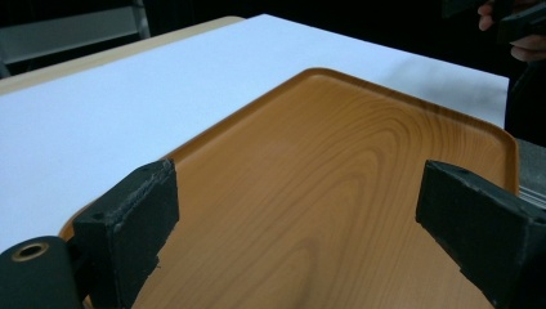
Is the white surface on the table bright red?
No, it's white.
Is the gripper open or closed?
The gripper is open, with a wide gap between its two jaws.
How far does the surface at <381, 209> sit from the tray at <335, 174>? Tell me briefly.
About 5.0 cm apart.
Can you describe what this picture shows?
A brown tray with a wood-grain pattern and a raised rim sits on a white surface, with nothing on it. Two dark gripper jaws reach in from the left and right edges. The background is mostly dark, and part of a hand is visible at the upper right.
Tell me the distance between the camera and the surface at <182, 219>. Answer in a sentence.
The camera is 21.1 cm from the surface at <182, 219>.
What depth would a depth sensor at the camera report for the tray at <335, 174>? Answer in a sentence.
I'd estimate 25.9 cm.
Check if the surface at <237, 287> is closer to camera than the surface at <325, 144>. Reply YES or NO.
YES
